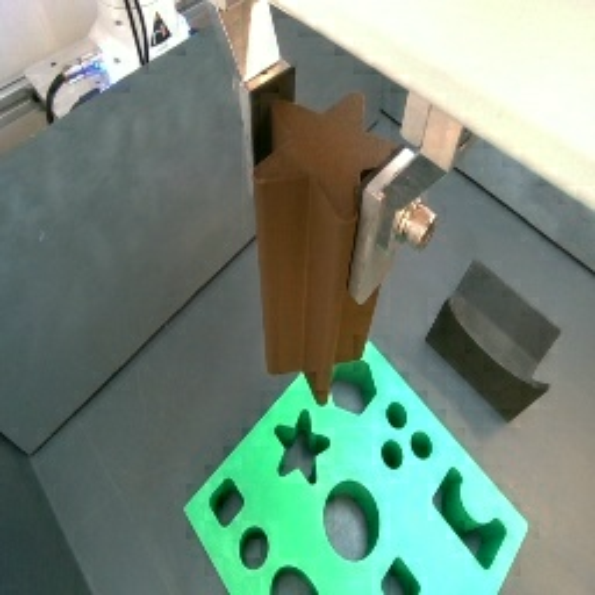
the spot at (452, 403) depth (from camera): 43.3 cm
the spot at (533, 87) depth (from camera): 6.1 cm
the spot at (482, 354) depth (from camera): 40.5 cm
